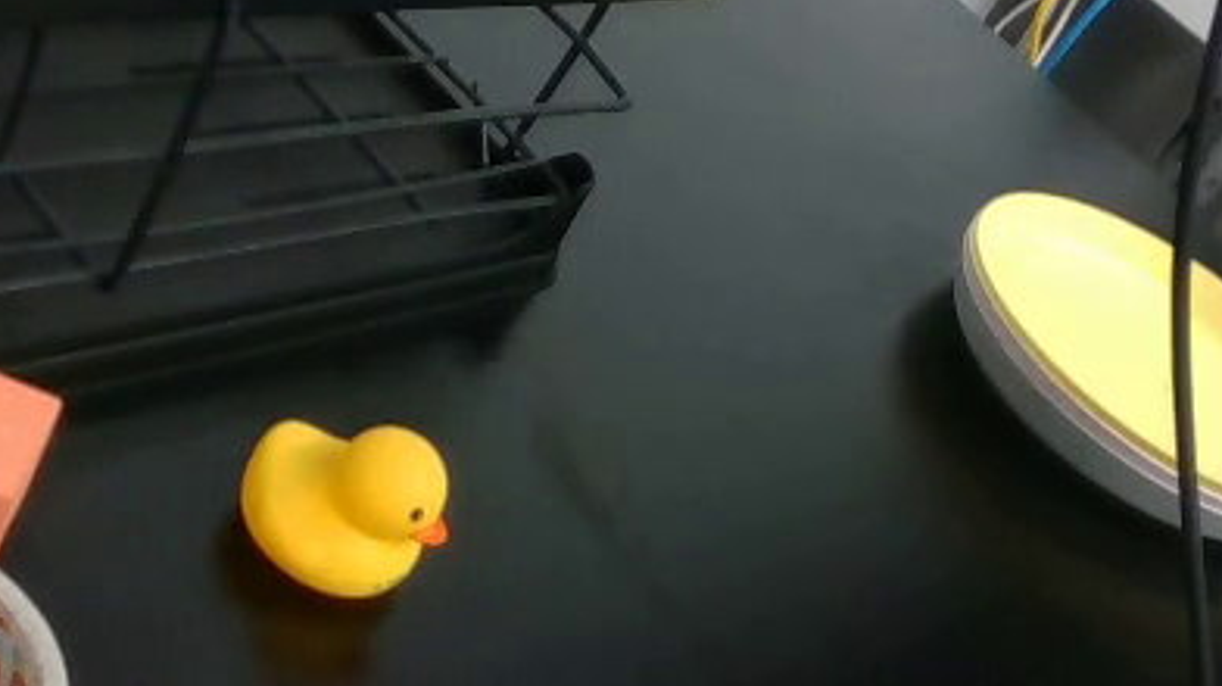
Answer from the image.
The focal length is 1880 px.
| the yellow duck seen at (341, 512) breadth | 2 inches |
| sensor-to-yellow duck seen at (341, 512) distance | 19 inches |
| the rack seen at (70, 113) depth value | 24 inches |
